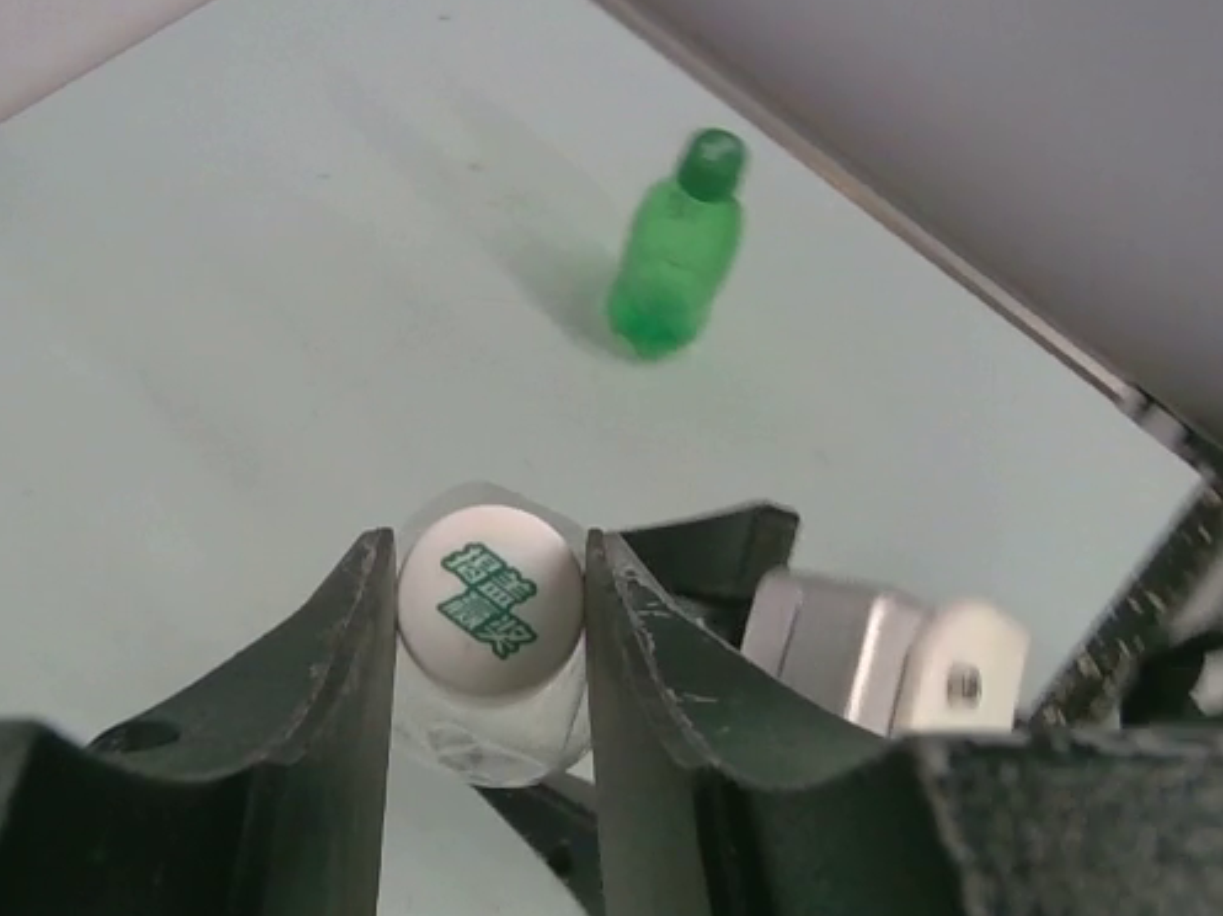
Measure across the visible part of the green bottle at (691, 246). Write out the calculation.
Actual size ≈ 5.6 cm
Edge pixels: (630, 226), (731, 260)
Apparent size = sqrt((731 - 630)^2 + (260 - 226)^2) = 107 px
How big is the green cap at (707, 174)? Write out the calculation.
Actual size ≈ 3.2 cm
Edge pixels: (696, 198), (728, 134)
Apparent size = sqrt((728 - 696)^2 + (198 - 134)^2) = 72 px
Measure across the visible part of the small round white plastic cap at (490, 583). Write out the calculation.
Actual size ≈ 2.8 cm
Edge pixels: (490, 506), (490, 698)
Apparent size = 698 - 506 = 192 px
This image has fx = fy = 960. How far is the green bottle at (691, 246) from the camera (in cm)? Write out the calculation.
Distance = focal length * actual size / apparent size = 960 * 5.6 / 107 = 50.2 cm
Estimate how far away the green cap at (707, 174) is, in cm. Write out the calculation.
Distance = focal length * actual size / apparent size = 960 * 3.2 / 72 = 42.7 cm
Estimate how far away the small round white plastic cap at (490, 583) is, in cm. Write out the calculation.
Distance = focal length * actual size / apparent size = 960 * 2.8 / 192 = 14.0 cm
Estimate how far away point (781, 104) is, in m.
0.72
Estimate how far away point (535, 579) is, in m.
0.14
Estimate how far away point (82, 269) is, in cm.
58.8
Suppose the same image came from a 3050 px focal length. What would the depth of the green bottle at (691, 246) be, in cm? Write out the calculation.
Distance = focal length * actual size / apparent size = 3050 * 5.6 / 107 = 159.6 cm
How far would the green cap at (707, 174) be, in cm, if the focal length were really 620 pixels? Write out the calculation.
Distance = focal length * actual size / apparent size = 620 * 3.2 / 72 = 27.6 cm
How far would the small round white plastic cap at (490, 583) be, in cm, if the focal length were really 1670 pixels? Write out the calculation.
Distance = focal length * actual size / apparent size = 1670 * 2.8 / 192 = 24.4 cm
